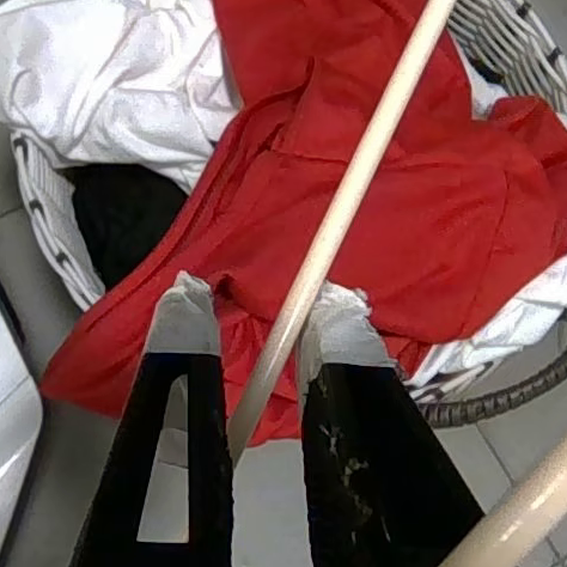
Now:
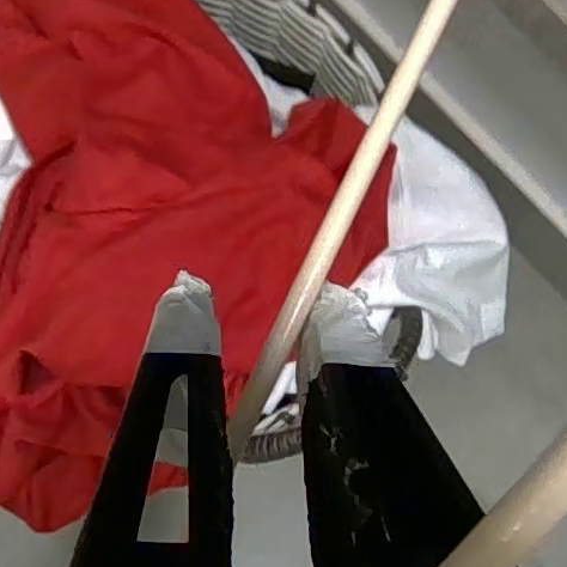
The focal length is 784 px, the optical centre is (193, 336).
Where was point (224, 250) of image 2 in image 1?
[429, 221]
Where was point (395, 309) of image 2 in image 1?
[566, 311]
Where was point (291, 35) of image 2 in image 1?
[492, 33]
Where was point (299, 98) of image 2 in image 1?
[501, 93]
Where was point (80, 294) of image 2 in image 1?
[290, 233]
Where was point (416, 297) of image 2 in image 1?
out of view
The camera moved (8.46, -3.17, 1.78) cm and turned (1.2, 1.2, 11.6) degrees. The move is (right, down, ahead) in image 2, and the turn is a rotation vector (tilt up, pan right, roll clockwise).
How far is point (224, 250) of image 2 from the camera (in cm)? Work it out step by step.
Same point in image 1: (429, 221)
Lens distortion: small
Corrected for the turn = (429, 221) rotated by (-1.2, -1.2, -11.6) degrees = (385, 195)
Shift in x = 385 - 224 = 161 px
Pixels from centre = 385 - 193 = 192 px
Depth = (focal length · move right - pixels from centre · move ahead) / shift = (784 · 8.46 - 192 · 1.78) / 161 = (6632.64 - 341.76) / 161 = 6290.88 / 161 = 39.1 cm
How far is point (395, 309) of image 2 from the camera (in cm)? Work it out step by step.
Same point in image 1: (566, 311)
Lens distortion: small
Corrected for the turn = (566, 311) rotated by (-1.2, -1.2, -11.6) degrees = (535, 255)
Shift in x = 535 - 395 = 140 px
Pixels from centre = 535 - 193 = 342 px
Depth = (focal length · move right - pixels from centre · move ahead) / shift = (784 · 8.46 - 342 · 1.78) / 140 = (6632.64 - 608.76) / 140 = 6023.88 / 140 = 43.0 cm
